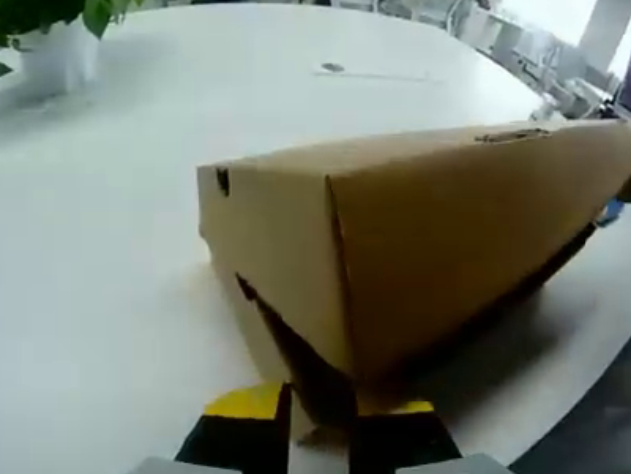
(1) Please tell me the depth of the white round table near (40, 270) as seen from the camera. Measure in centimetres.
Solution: 21.2 cm.
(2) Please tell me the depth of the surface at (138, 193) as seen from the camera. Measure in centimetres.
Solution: 28.4 cm.
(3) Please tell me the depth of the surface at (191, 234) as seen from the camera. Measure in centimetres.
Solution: 26.5 cm.
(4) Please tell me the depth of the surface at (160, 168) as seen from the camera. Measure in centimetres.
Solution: 31.1 cm.
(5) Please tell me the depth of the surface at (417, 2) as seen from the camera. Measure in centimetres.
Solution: 237.4 cm.
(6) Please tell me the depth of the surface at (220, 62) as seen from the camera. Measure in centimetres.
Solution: 50.0 cm.
